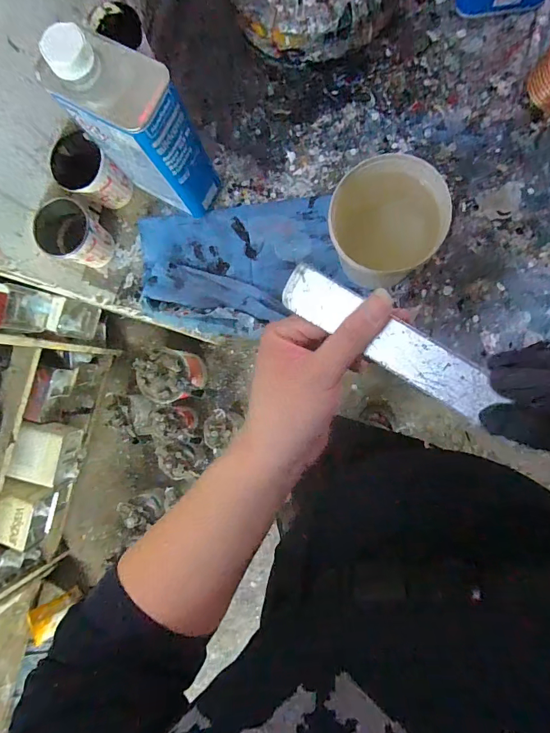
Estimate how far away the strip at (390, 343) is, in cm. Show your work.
Opposite edges: (290, 274), (503, 403)
Actual span ~ 16.5 cm
Span in pixels = sqrt((503 - 290)**2 + (403 - 274)**2) = 249 px
Focal length ~ 400 px
Depth = focal length * actual span / span in pixels = 400 * 16.5 / 249 = 26.5 cm
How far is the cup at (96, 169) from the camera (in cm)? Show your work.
Opposite edges: (57, 140), (122, 208)
Actual span ~ 12.2 cm
Span in pixels = sqrt((122 - 57)**2 + (208 - 140)**2) = 94 px
Depth = focal length * actual span / span in pixels = 400 * 12.2 / 94 = 51.9 cm
